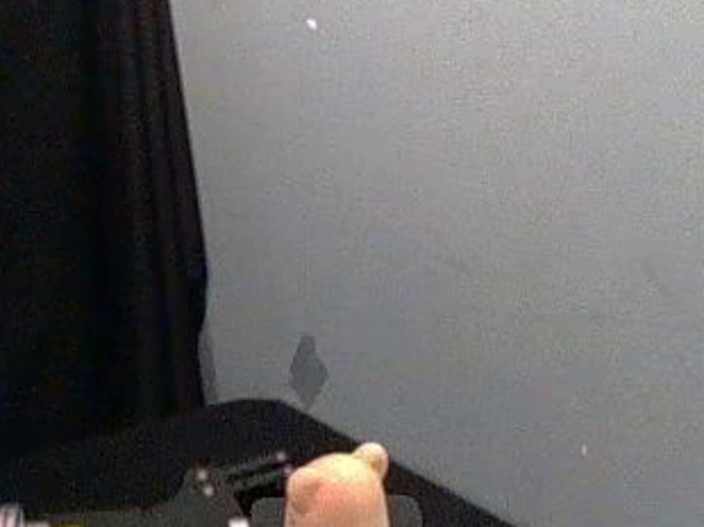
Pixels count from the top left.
Relative to the camera, the point at (321, 248) sits at a depth of 80.3 cm.
Relative to the camera, the point at (686, 387) sits at a depth of 52.3 cm.
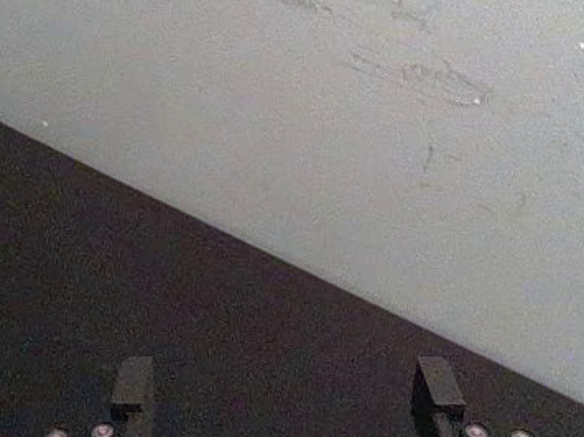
Relative to the camera, the point at (487, 232) sits at a depth of 42.0 cm.
Relative to the camera, the point at (241, 206) sits at a depth of 45.0 cm.
